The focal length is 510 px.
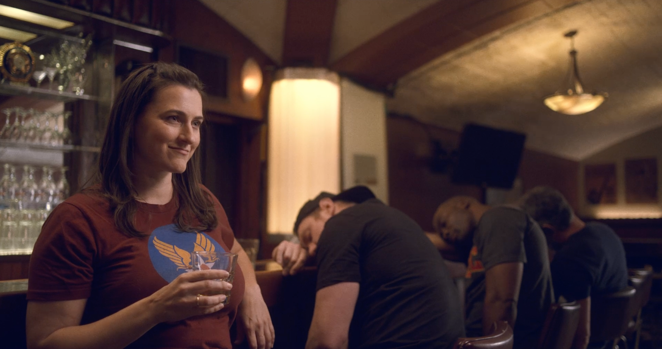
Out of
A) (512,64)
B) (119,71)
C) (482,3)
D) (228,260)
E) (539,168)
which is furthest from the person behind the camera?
(539,168)

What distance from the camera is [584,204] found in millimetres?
10930

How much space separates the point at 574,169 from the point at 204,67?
9.13 meters

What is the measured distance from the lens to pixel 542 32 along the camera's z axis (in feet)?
17.4

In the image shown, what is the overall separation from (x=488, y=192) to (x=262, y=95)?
4.11m

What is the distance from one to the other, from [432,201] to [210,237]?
5.84 m

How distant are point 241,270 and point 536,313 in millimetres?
1331

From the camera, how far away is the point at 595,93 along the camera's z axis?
5.39m

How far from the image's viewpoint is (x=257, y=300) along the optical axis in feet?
4.59

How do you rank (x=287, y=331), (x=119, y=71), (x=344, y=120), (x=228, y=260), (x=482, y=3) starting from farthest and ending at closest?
1. (x=344, y=120)
2. (x=482, y=3)
3. (x=119, y=71)
4. (x=287, y=331)
5. (x=228, y=260)

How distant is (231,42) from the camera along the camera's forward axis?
4.54 meters

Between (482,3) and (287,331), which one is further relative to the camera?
(482,3)

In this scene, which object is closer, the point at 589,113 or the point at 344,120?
the point at 344,120

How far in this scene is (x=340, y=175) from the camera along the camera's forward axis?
4.95m

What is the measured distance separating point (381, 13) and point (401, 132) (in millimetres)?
2092

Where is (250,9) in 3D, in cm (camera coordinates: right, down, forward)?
(-71, -146, 448)

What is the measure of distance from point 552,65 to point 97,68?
522 centimetres

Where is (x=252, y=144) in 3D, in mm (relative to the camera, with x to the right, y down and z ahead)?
(-761, -286, 4887)

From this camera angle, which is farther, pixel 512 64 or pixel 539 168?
pixel 539 168

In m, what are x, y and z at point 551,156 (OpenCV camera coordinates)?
(4.29, -0.35, 9.87)

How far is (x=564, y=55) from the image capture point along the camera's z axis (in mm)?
5996

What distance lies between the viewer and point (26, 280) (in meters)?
1.51

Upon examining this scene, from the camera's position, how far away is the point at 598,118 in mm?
8594
